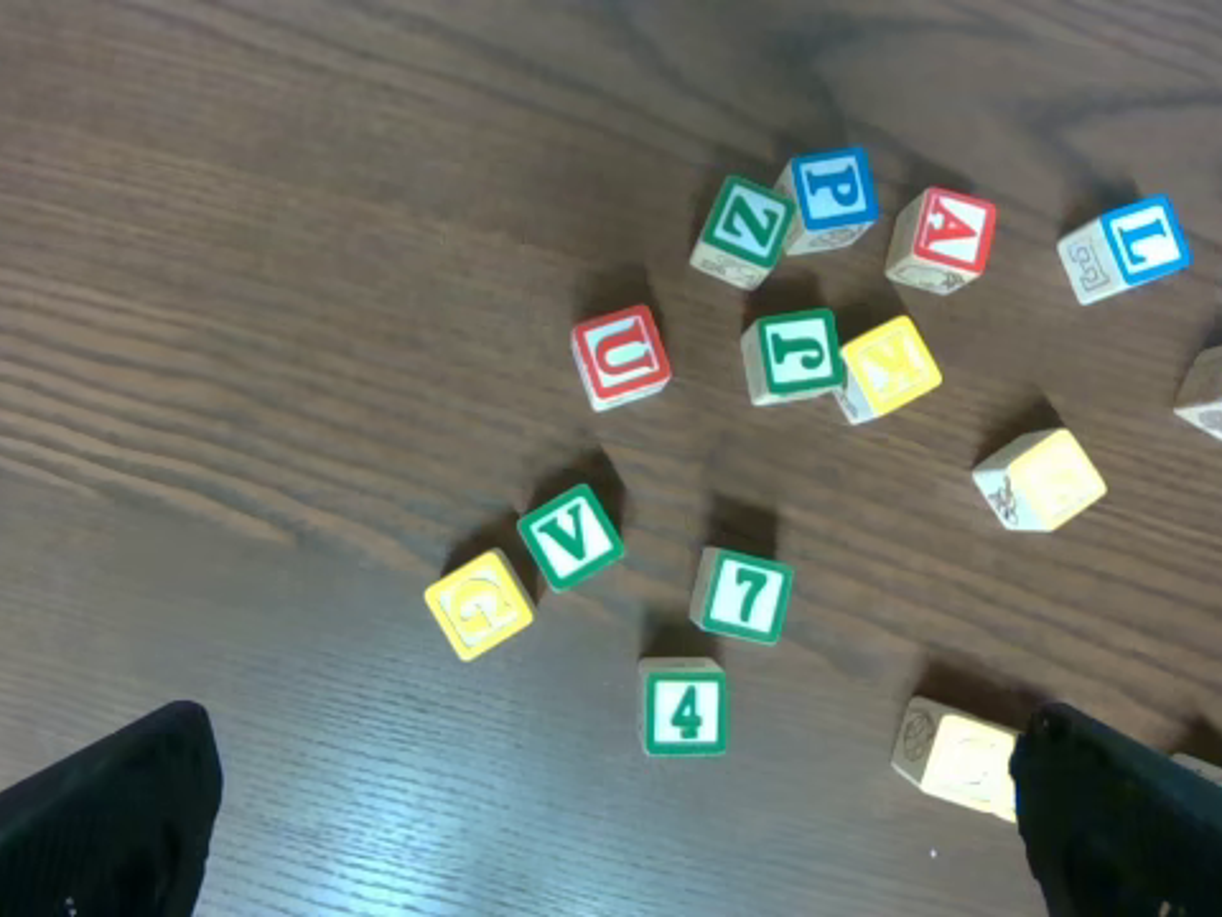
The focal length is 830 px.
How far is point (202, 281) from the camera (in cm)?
33.3
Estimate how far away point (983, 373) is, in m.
0.347
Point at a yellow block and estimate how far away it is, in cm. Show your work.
Location: (894, 373)
Edge pixels: (871, 333), (909, 402)
Apparent size = sqrt((909 - 871)**2 + (402 - 333)**2) = 79 px
Real size ~ 3.0 cm
Distance = focal length * real size / apparent size = 830 * 3.0 / 79 = 31.5 cm
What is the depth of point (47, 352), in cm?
32.8
